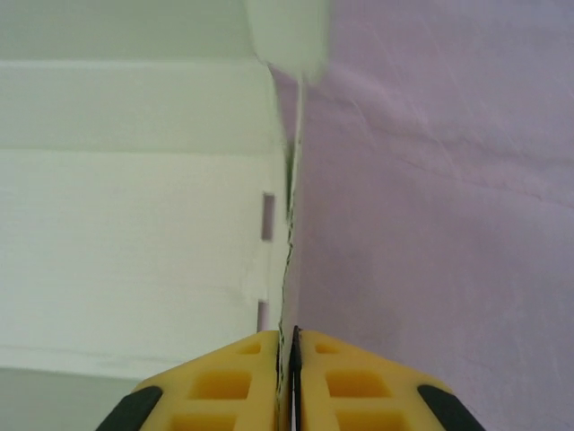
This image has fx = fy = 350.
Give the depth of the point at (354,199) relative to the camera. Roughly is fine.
approximately 6 inches
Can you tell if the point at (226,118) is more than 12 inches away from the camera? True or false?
false
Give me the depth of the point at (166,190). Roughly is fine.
approximately 7 inches
